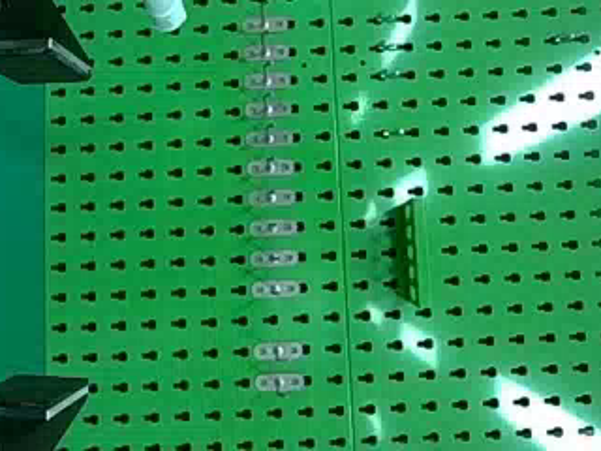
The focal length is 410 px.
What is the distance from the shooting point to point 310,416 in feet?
2.138

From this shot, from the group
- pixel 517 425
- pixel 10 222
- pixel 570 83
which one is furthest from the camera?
pixel 570 83

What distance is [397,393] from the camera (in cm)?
65.7

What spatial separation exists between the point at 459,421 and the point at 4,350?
2.315 ft

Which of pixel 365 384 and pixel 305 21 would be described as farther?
pixel 305 21

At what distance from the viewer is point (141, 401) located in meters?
0.646

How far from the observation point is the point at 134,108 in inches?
26.86

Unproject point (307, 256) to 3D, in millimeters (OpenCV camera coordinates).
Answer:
(10, 51, 670)

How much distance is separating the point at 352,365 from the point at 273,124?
419 millimetres

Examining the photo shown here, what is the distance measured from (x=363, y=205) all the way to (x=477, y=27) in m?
0.369

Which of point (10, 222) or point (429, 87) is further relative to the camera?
point (429, 87)

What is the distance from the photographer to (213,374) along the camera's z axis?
652mm

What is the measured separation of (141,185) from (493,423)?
69.6 centimetres

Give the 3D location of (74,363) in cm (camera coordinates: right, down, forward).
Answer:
(-37.3, 22.8, 64.8)

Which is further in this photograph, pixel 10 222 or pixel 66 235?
pixel 66 235

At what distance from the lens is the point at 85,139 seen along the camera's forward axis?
2.219 ft

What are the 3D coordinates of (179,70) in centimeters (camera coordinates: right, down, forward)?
(-20.8, -26.6, 68.9)

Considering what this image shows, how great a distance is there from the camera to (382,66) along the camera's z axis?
697 mm

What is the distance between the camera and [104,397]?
64.5 cm

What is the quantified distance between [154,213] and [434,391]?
0.544 meters

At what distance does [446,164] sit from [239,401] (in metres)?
0.522

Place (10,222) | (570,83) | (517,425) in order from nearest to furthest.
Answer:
(10,222) < (517,425) < (570,83)

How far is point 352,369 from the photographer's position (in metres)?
0.658
